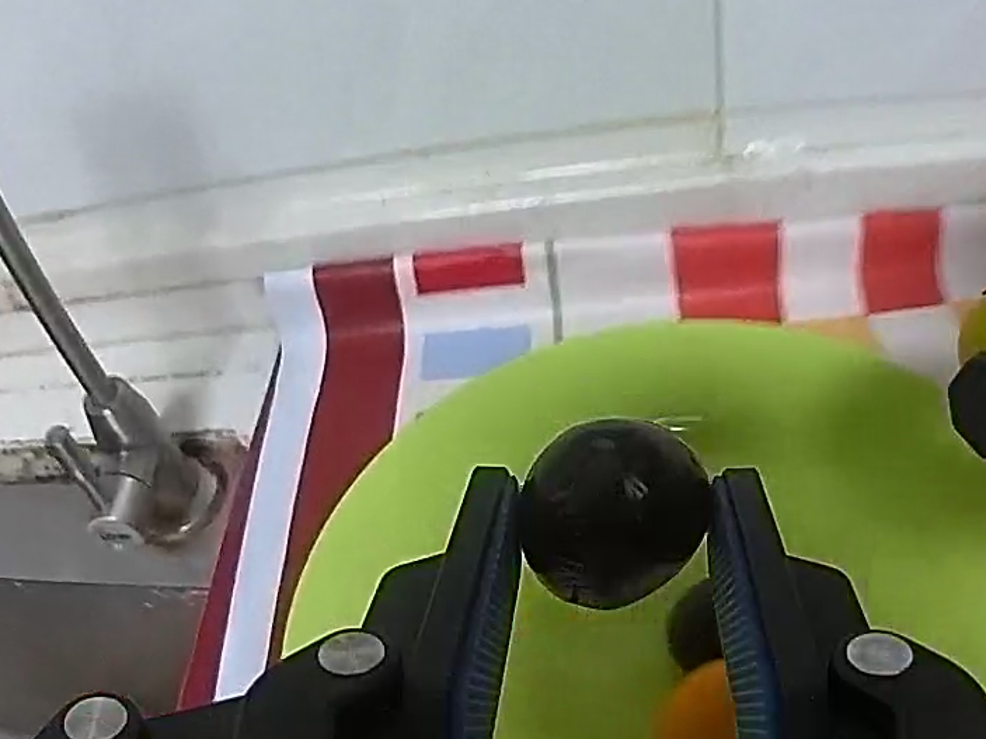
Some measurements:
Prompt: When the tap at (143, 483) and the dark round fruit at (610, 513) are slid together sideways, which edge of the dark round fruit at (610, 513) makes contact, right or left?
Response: left

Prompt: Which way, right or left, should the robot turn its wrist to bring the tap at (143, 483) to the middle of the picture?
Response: left

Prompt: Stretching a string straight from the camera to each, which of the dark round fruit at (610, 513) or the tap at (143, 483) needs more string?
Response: the tap

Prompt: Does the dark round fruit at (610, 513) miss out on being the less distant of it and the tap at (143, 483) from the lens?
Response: no

